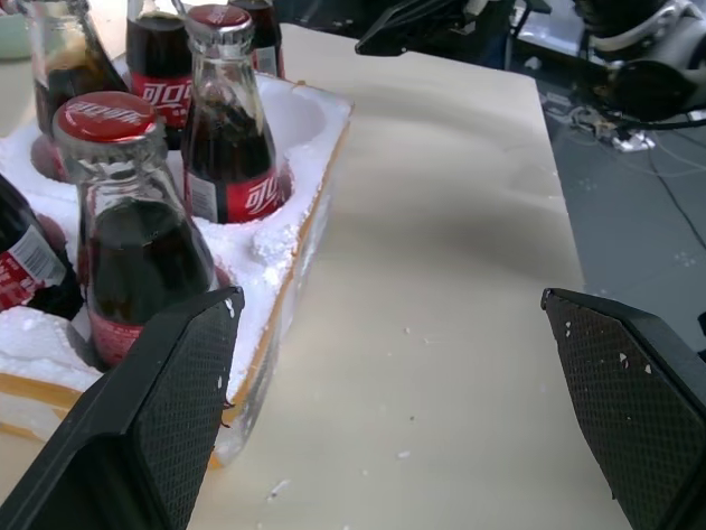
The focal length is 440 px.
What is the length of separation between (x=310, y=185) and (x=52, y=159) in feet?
0.434

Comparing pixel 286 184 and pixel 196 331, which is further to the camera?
pixel 286 184

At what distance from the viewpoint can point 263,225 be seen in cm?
21.5

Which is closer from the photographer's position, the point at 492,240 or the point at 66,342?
the point at 66,342

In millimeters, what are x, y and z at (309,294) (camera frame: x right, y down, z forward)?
(-30, 20, 302)

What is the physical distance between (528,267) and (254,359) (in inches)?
10.45

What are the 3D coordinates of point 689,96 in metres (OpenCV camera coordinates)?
(0.241, -0.120, 0.312)

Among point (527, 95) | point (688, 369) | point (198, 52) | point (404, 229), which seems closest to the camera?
point (688, 369)

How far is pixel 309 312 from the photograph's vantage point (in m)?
0.293

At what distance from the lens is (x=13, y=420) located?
183 mm

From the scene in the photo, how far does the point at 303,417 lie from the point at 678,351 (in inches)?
8.17

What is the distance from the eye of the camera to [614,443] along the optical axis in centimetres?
7.4

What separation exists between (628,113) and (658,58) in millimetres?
39

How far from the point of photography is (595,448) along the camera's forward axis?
80mm

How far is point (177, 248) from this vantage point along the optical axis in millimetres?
145

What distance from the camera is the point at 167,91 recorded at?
10.43 inches

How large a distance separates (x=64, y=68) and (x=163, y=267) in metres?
0.125

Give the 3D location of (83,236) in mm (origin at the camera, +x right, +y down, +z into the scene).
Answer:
(-85, -9, 138)

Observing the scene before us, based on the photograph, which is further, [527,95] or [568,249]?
[527,95]

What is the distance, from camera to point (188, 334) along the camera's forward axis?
73mm

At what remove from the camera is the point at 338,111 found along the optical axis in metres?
0.286

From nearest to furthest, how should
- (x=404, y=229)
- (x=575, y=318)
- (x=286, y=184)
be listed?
(x=575, y=318) < (x=286, y=184) < (x=404, y=229)
